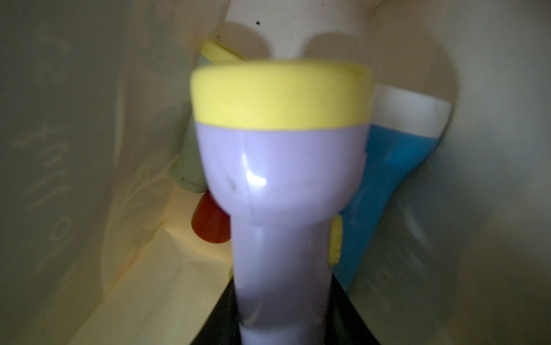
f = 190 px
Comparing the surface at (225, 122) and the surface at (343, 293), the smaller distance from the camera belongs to the surface at (225, 122).
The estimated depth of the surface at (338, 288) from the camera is three inches.
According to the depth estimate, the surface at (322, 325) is three inches from the camera.
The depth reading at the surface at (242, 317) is three inches.
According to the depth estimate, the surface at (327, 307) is three inches from the camera.
